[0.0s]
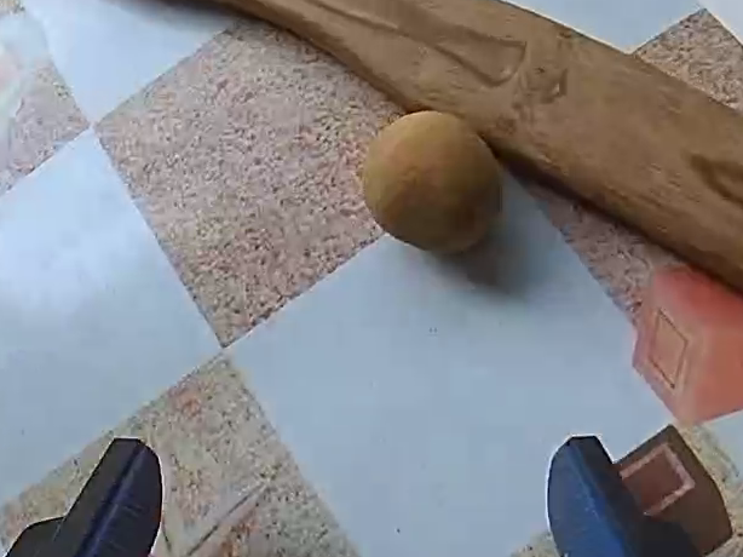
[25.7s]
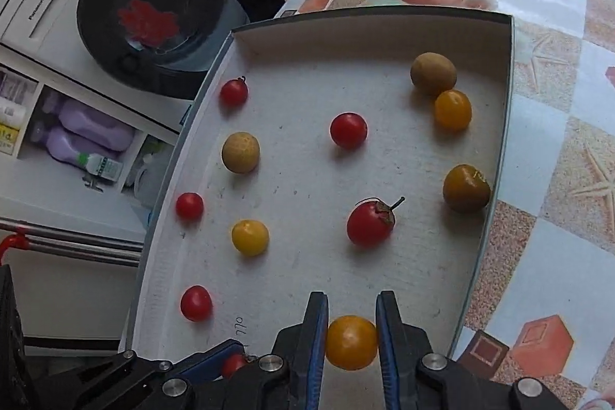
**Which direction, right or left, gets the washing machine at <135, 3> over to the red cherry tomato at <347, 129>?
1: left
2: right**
2

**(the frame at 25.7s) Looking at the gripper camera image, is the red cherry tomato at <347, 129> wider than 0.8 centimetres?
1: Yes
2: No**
1

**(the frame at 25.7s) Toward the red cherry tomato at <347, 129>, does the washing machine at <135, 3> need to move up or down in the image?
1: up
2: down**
2

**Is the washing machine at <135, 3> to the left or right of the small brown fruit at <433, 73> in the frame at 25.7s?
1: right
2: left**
2

